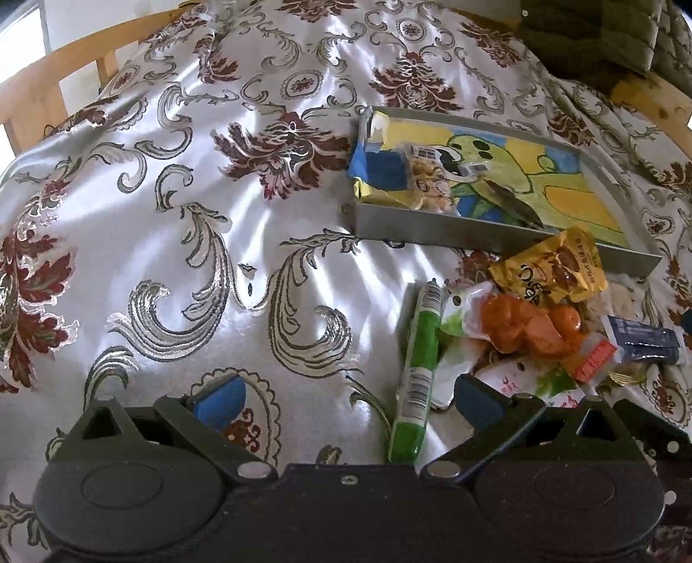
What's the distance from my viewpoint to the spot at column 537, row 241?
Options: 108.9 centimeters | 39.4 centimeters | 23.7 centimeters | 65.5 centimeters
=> 23.7 centimeters
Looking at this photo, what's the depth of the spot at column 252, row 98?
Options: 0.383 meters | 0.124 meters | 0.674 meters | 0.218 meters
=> 0.383 meters
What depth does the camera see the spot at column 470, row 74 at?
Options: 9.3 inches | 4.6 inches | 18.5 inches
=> 18.5 inches
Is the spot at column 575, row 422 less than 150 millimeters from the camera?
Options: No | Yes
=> Yes
